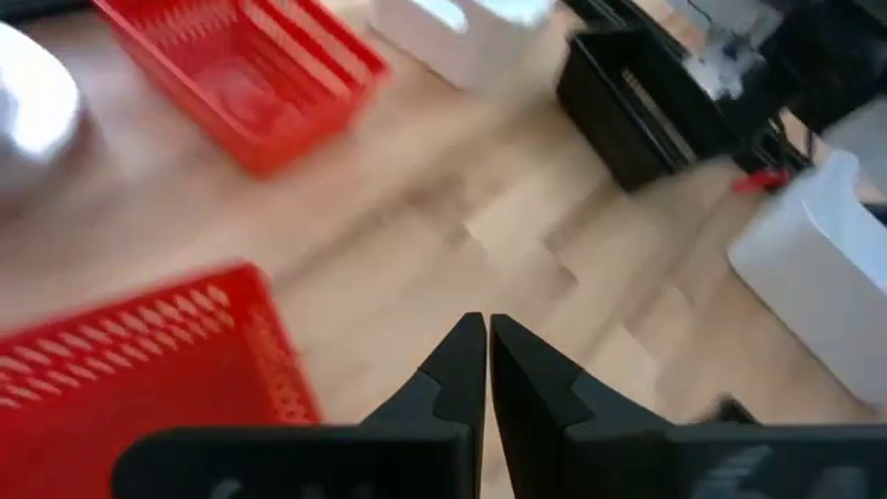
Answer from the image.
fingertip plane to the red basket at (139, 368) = 9 cm
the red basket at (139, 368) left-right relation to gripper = Left
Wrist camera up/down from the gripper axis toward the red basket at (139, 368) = Down
